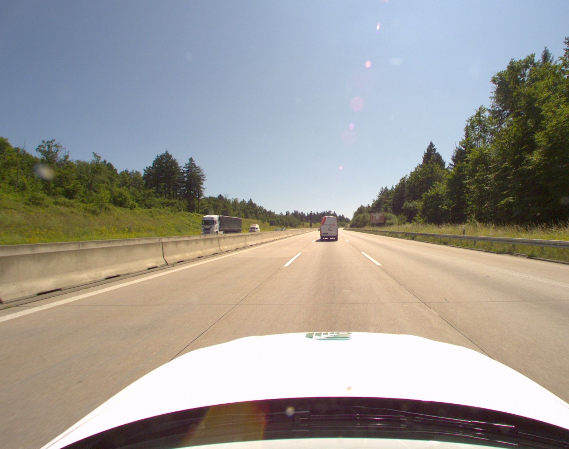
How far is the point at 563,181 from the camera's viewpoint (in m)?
17.8

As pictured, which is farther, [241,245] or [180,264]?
[241,245]

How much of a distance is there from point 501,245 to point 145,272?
17.4 meters

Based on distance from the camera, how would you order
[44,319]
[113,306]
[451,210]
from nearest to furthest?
[44,319] < [113,306] < [451,210]

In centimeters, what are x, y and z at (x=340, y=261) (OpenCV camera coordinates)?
(244, 157, 1188)

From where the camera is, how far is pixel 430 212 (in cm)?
5132

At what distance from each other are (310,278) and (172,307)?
3707mm

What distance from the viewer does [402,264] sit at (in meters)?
10.5

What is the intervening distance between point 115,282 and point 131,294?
2.20 meters

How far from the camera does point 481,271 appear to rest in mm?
8193

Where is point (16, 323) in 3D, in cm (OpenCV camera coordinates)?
(-423, 158, 527)

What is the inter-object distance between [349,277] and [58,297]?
275 inches

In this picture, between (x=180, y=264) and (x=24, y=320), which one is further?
(x=180, y=264)

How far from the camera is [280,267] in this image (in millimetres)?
10596

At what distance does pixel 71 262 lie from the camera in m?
8.71

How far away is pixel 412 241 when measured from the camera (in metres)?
25.4

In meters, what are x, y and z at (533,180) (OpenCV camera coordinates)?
(21.59, -3.76, 21.87)

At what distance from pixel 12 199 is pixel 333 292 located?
47900mm

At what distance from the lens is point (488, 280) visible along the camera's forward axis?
22.2 ft

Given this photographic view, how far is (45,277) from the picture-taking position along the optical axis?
313 inches

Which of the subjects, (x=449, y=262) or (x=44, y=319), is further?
(x=449, y=262)

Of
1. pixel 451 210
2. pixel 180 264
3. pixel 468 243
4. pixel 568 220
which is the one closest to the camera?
pixel 180 264

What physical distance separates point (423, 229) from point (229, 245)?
2203cm
